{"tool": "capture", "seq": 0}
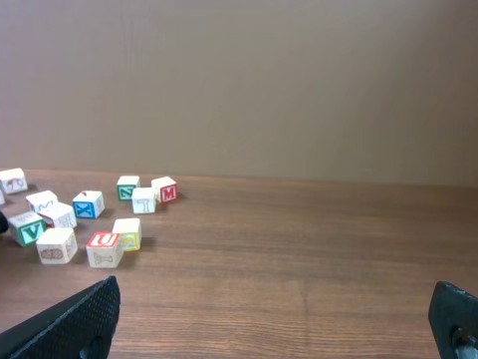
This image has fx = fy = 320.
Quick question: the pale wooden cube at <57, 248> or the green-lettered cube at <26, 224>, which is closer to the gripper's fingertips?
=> the pale wooden cube
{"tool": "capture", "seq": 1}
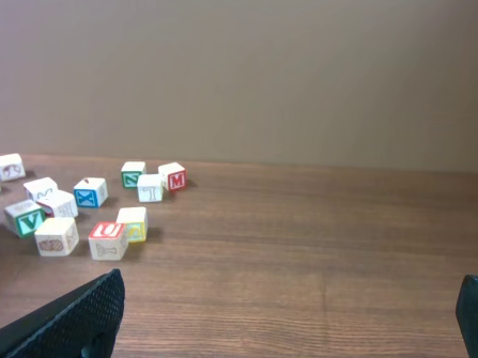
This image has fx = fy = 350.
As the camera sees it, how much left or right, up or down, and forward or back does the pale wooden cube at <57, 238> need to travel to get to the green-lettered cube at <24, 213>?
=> left: 57 mm; up: 24 mm; forward: 27 mm
